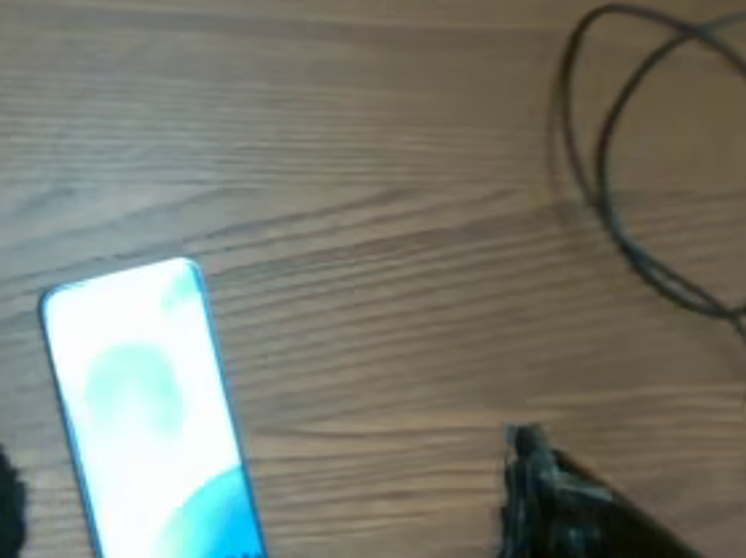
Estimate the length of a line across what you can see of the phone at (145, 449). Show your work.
True size ≈ 7.5 cm
Edge pixels: (75, 466), (235, 428)
Apparent size = sqrt((235 - 75)^2 + (466 - 428)^2) = 164 px
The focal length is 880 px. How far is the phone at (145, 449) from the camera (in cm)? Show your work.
Distance from the camera = focal length * true size / apparent size = 880 * 7.5 / 164 = 40.2 cm
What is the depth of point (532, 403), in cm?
49.1
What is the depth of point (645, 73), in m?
0.57
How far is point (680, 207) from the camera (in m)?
0.56
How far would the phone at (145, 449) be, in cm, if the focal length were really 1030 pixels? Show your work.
Distance from the camera = focal length * true size / apparent size = 1030 * 7.5 / 164 = 47.1 cm
